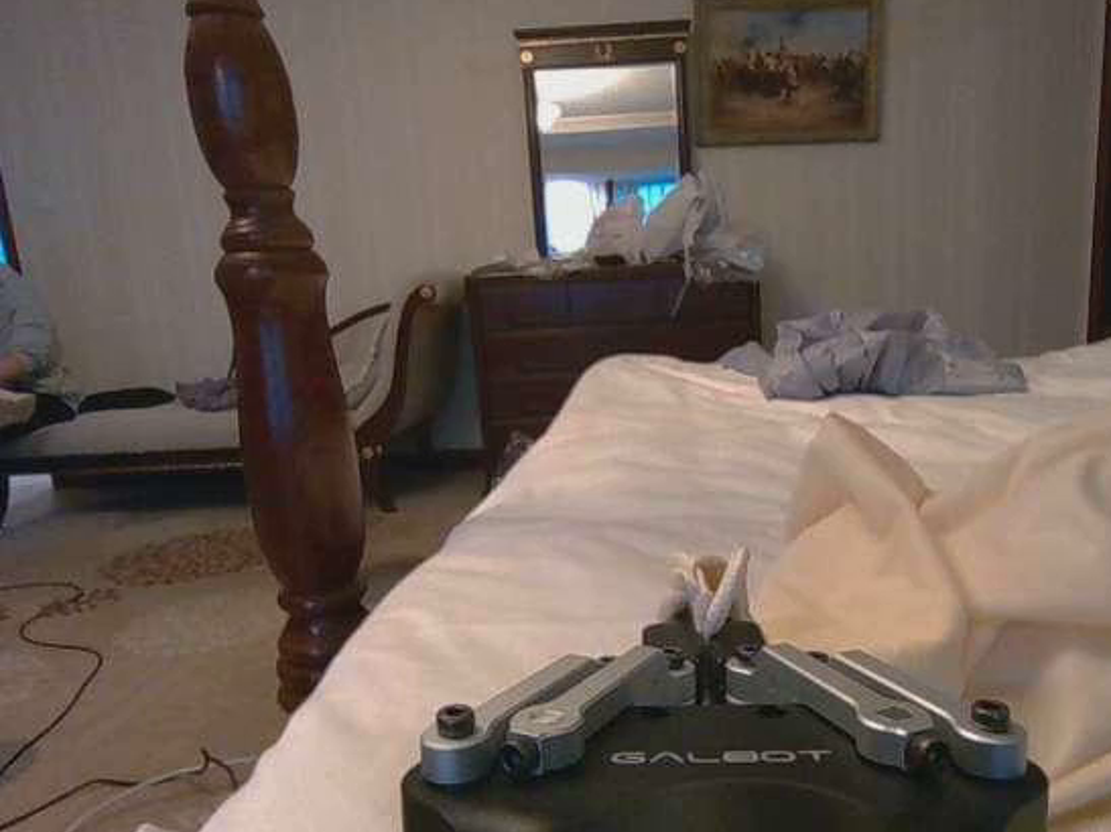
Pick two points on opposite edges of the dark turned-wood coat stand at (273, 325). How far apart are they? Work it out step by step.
Actual size ≈ 7.3 cm
Opposite edges: (235, 331), (325, 317)
Size in pixels = √((325 − 235)² + (331 − 317)²) = 91 px
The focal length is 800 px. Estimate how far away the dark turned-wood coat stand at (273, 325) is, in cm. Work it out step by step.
Distance from the camera = focal length × actual size / size in pixels = 800 × 7.3 / 91 = 64.2 cm
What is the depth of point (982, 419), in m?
0.929
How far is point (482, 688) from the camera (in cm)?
33.9
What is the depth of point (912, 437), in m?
0.793
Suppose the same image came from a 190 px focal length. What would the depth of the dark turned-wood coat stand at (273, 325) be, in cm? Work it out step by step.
Distance from the camera = focal length × actual size / size in pixels = 190 × 7.3 / 91 = 15.2 cm
